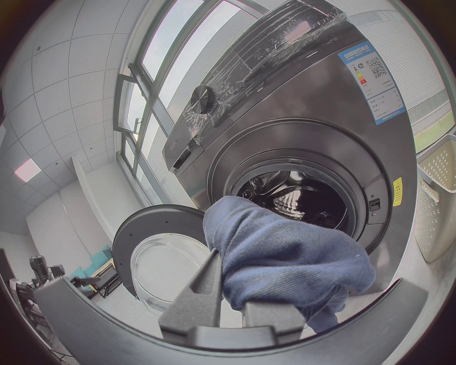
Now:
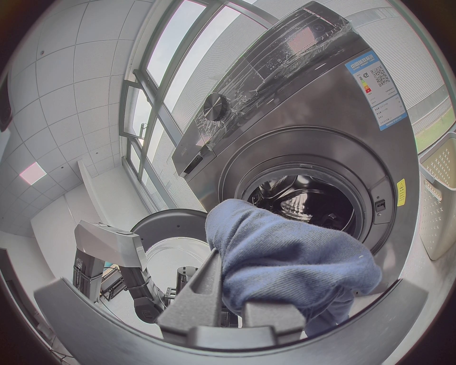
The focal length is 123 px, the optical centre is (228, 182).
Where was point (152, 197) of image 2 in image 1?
[147, 193]
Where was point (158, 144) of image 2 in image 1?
[153, 140]
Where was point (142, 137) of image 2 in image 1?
[136, 132]
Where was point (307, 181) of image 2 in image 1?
[300, 178]
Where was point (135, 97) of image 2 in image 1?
[130, 91]
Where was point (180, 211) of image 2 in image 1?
[168, 206]
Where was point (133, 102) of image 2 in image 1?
[128, 96]
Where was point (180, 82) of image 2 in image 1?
[175, 76]
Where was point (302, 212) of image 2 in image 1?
[295, 209]
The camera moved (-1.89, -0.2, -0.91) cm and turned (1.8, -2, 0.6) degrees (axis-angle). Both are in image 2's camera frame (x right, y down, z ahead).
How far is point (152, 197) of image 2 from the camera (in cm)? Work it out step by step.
Match in image 1: (147, 193)
Lens distortion: too large to triangulate
Depth by eye ~ 325.2 cm
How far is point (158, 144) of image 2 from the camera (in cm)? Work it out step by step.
Match in image 1: (153, 140)
Lens distortion: too large to triangulate
Depth by eye ~ 191.7 cm
